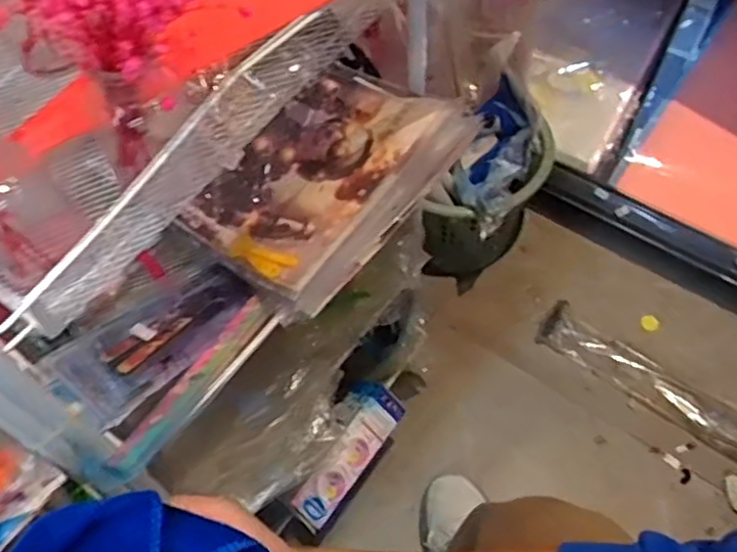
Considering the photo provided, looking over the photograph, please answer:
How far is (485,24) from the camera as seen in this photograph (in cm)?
101.3

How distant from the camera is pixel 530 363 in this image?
110.1 cm

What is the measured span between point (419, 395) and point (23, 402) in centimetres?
75.7

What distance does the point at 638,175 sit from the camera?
44.04 inches

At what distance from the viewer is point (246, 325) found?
0.591 meters

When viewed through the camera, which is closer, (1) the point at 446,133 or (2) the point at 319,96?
(1) the point at 446,133

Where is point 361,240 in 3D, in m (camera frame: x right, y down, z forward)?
(-0.006, -0.029, 0.570)

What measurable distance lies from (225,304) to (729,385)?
0.908m

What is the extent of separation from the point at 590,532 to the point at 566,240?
0.838 meters

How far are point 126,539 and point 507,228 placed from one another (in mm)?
1072

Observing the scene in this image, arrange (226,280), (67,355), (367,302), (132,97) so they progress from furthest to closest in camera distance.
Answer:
(367,302) > (226,280) > (67,355) > (132,97)

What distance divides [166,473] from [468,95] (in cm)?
76.5

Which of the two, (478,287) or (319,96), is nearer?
(319,96)

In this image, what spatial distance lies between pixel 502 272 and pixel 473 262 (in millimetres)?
64

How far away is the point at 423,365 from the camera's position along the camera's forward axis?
43.91 inches

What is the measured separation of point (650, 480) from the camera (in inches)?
37.31

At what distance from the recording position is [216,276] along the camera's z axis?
25.59 inches

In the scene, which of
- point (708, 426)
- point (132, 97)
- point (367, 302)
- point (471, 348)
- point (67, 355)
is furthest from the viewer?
point (471, 348)

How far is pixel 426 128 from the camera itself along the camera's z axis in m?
0.608

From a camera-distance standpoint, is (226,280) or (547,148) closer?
(226,280)

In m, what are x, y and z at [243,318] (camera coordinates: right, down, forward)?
(-0.108, 0.037, 0.595)

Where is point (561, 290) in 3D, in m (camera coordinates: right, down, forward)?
(0.363, 0.028, 1.294)

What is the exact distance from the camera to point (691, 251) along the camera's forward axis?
1067 millimetres
